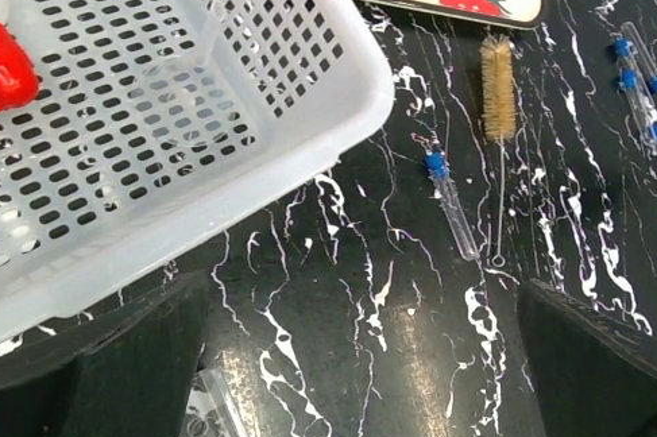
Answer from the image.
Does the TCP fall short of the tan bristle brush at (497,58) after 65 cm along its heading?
No
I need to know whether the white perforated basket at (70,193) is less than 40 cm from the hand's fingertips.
Yes
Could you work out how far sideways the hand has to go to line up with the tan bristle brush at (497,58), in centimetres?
Right by 11.0 cm
